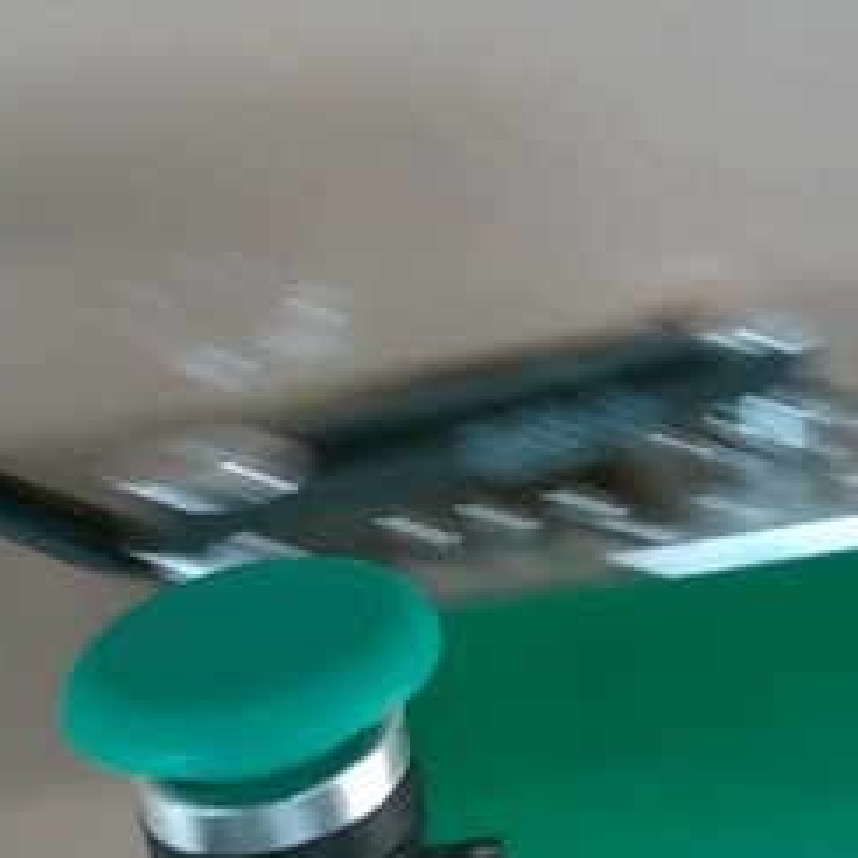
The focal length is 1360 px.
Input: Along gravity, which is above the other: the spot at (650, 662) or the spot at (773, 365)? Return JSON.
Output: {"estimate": "spot at (650, 662)"}
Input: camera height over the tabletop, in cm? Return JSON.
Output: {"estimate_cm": 28}
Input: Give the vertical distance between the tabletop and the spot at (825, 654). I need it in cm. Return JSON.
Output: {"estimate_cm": 7}
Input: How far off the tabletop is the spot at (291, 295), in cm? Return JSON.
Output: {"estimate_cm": 0}
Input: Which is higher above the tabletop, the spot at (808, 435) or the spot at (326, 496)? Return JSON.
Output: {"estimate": "spot at (326, 496)"}
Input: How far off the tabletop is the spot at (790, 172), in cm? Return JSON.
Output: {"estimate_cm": 0}
